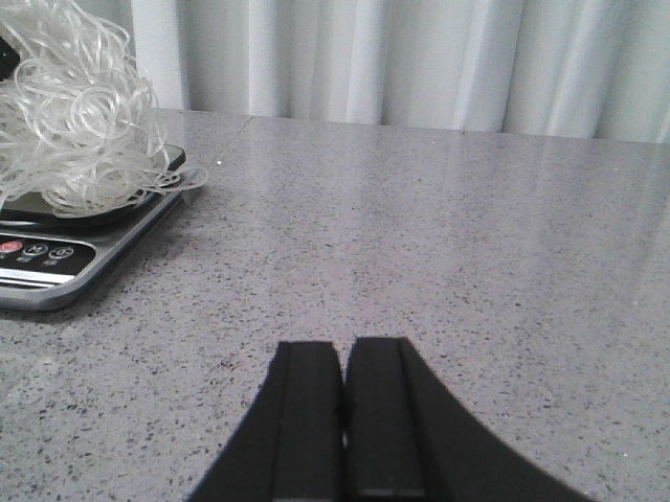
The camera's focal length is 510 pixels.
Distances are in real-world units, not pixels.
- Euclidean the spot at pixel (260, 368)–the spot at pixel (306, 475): 18 cm
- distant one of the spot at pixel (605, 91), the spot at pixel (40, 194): the spot at pixel (605, 91)
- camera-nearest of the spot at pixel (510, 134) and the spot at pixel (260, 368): the spot at pixel (260, 368)
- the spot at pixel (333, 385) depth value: 9 cm
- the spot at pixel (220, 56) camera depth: 69 cm
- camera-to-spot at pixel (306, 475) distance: 7 cm
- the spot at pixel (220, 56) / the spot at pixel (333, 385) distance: 68 cm
